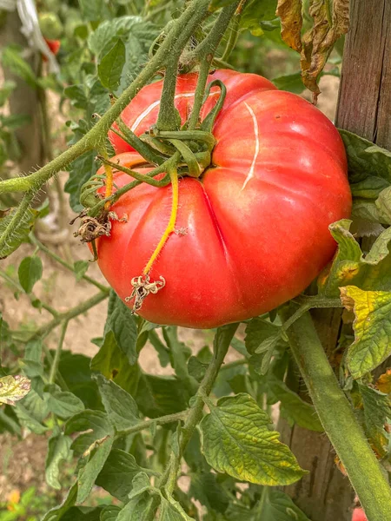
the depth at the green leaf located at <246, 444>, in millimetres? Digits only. 405
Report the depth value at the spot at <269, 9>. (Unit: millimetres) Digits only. 439
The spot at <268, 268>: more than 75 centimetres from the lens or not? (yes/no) No.
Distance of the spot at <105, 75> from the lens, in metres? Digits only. 0.446
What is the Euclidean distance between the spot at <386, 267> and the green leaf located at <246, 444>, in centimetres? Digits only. 9.7
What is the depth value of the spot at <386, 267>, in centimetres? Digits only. 38.5
